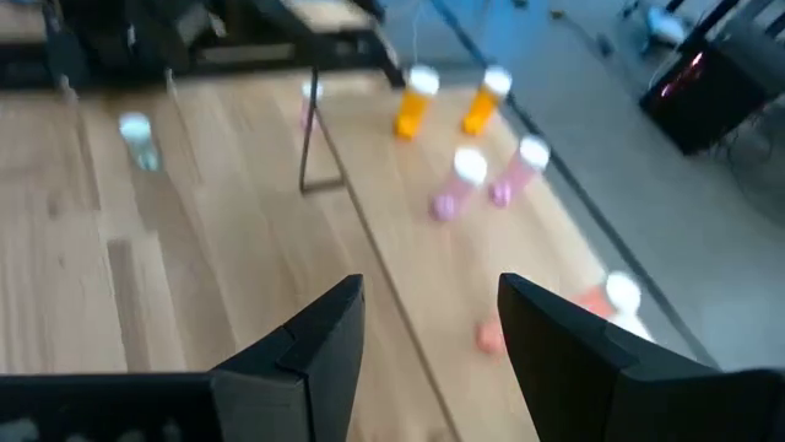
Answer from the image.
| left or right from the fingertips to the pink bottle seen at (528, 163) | right |
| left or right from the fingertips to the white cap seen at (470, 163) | right |
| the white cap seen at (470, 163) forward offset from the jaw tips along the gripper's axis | 191 mm |
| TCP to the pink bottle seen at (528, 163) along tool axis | 218 mm |
